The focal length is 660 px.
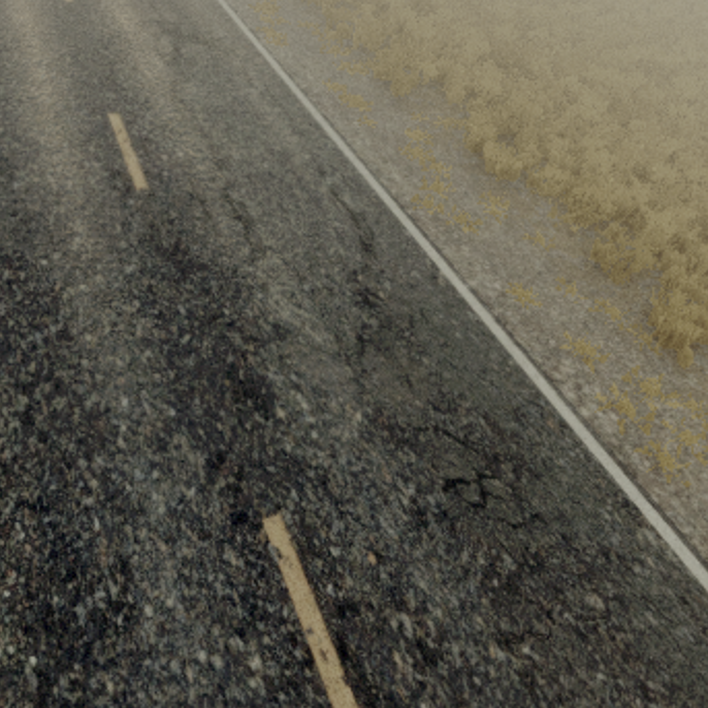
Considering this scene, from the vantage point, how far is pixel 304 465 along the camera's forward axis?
6570mm

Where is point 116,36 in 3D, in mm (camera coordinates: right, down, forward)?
(-4787, -6437, 12041)

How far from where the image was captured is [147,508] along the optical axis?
591 cm

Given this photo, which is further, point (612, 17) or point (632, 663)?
point (612, 17)

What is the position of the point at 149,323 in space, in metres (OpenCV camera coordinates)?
(-2.33, -0.35, 7.28)

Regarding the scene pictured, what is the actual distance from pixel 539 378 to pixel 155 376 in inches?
173

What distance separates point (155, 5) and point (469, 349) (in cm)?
1106

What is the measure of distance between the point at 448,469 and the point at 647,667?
207 centimetres

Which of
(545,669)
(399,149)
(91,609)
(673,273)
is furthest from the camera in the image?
(399,149)

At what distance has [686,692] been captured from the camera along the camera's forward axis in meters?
6.17

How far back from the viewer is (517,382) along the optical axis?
8082mm

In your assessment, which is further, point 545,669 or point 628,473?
point 628,473

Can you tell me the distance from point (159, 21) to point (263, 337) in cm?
936

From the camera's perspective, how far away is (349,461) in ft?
22.1

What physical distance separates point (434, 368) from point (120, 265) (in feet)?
12.9

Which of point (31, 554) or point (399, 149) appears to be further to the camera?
point (399, 149)

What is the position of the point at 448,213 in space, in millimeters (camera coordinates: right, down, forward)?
(1424, -2206, 10331)

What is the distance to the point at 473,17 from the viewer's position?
1671cm

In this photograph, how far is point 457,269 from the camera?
31.1 feet

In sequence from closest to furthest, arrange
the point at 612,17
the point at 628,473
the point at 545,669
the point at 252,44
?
the point at 545,669
the point at 628,473
the point at 252,44
the point at 612,17

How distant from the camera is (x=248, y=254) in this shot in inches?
331

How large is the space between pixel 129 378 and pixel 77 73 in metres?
7.15

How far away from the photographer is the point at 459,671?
5736mm
